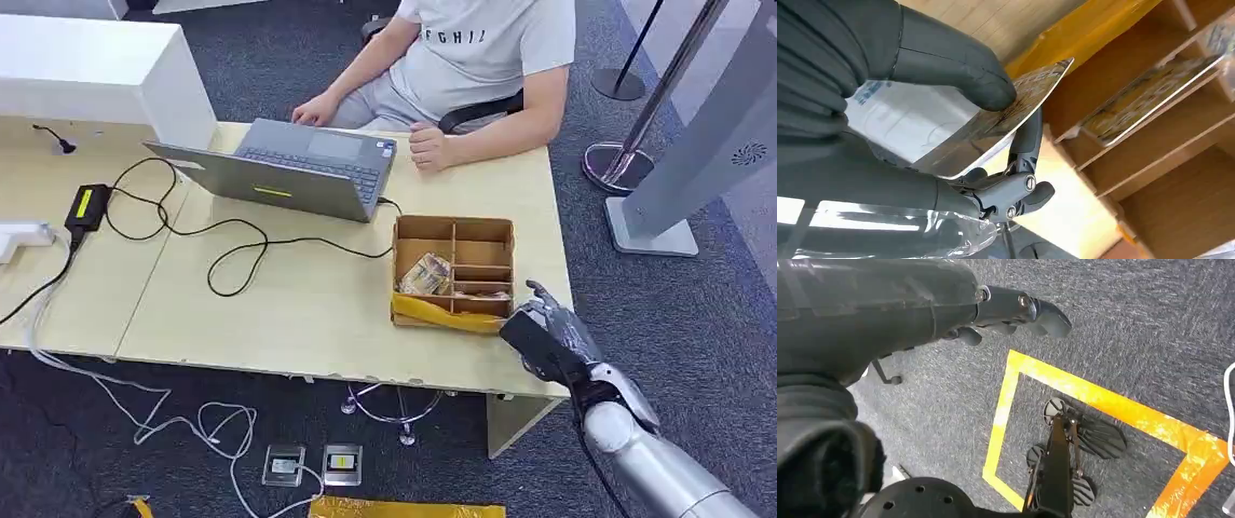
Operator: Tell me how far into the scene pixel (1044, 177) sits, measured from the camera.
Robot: around 31 centimetres
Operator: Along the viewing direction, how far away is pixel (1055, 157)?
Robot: around 29 centimetres
